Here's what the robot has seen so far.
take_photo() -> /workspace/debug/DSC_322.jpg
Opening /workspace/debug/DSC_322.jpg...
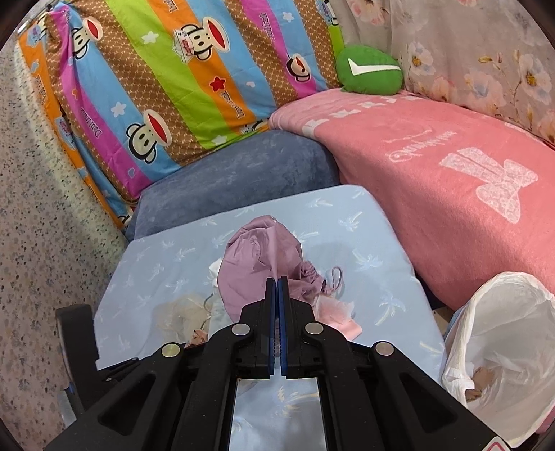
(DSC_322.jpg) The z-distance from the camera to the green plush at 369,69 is 33 in.
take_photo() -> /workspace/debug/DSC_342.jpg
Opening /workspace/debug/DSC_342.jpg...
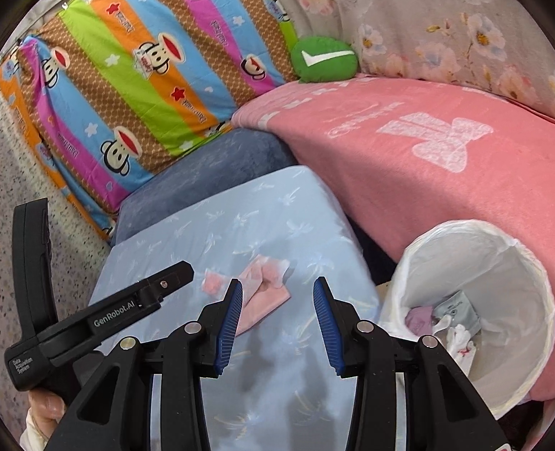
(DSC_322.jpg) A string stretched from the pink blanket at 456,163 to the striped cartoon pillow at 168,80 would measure 38 in.
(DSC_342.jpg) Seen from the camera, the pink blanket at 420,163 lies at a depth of 12 in.
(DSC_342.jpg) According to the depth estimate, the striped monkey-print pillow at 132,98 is 27 in from the camera.
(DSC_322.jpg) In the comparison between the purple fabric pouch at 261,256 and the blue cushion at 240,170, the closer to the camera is the purple fabric pouch.
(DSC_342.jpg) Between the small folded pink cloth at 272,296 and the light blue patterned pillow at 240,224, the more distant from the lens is the light blue patterned pillow.
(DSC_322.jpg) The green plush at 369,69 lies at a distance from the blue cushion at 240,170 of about 33 in.
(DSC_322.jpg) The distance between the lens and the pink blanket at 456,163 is 14 in.
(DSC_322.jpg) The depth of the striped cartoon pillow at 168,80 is 26 in.
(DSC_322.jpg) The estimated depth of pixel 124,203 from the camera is 34 in.
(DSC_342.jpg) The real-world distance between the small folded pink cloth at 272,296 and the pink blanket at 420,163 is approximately 12 in.
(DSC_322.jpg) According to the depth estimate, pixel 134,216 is 34 in from the camera.
